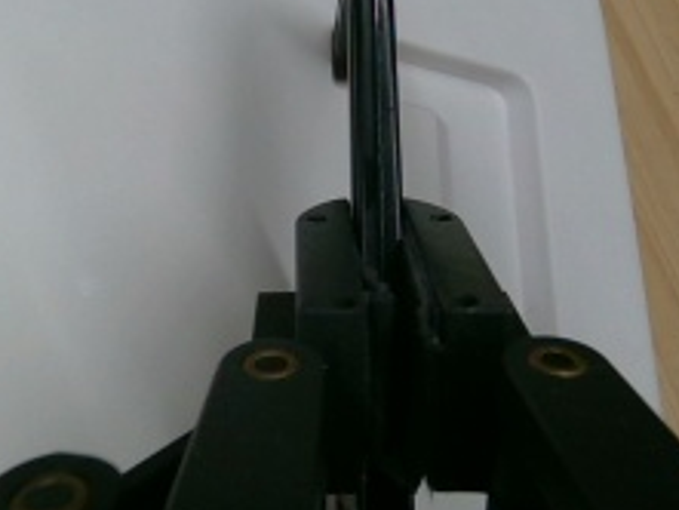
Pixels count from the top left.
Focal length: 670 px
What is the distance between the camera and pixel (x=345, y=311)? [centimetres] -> Approximately 8.0 centimetres.
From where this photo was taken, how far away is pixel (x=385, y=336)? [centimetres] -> Roughly 9.0 centimetres from the viewpoint.
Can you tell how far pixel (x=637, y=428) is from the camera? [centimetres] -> Pixel (x=637, y=428) sits about 6.5 centimetres away.
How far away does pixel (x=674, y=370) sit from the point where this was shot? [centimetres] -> 25.5 centimetres.
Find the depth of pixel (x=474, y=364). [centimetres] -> Looks like 8.1 centimetres.
